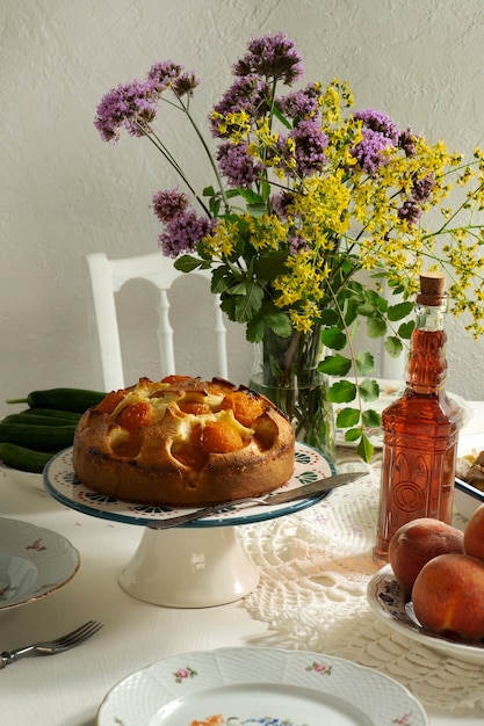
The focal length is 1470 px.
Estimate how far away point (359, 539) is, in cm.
161.6
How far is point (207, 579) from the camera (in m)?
1.47
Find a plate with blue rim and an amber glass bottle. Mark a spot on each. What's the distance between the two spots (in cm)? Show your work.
Plate with blue rim: at (150, 514), depth: about 140.6 cm
Amber glass bottle: at (420, 427), depth: about 152.2 cm
Gap across the image: about 28.4 cm
Depth gap = 152.2 - 140.6 = 11.6 cm
Total distance = sqrt(gap across the image^2 + depth gap^2) = sqrt(28.4^2 + 11.6^2) = 30.7 cm
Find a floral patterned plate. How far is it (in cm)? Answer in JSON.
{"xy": [259, 692], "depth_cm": 127.7}
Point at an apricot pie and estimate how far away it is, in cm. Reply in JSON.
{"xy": [182, 443], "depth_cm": 146.5}
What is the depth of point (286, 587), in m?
1.50
